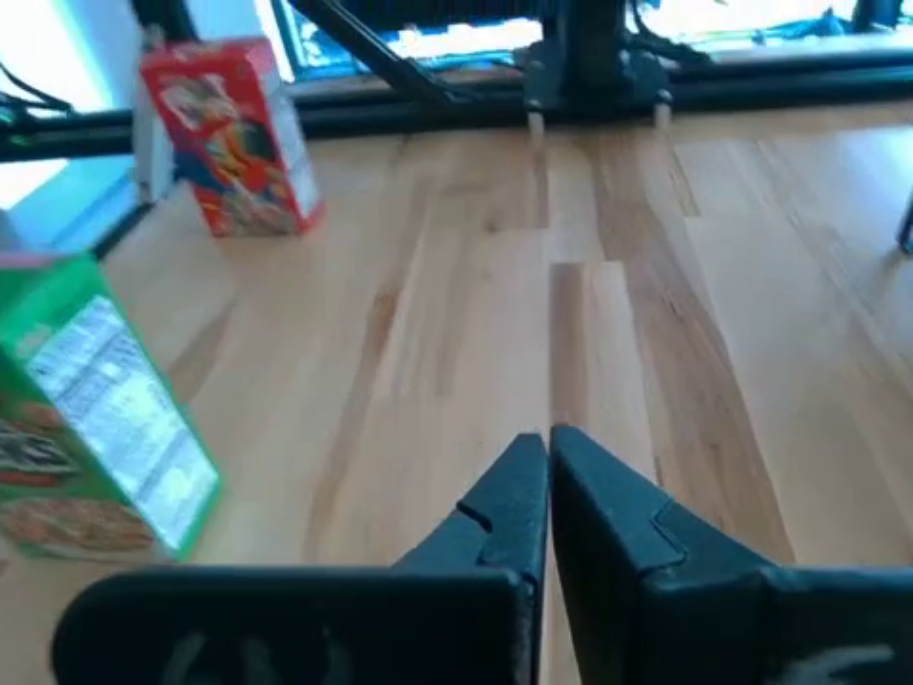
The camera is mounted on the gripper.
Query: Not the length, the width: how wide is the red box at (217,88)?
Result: 3.3 in
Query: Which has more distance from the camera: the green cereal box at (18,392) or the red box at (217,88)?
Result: The red box
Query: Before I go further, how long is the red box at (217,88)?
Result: 4.8 in
